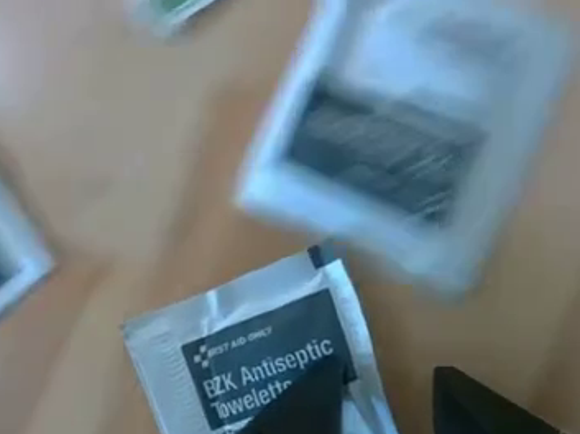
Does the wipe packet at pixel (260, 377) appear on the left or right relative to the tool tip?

left

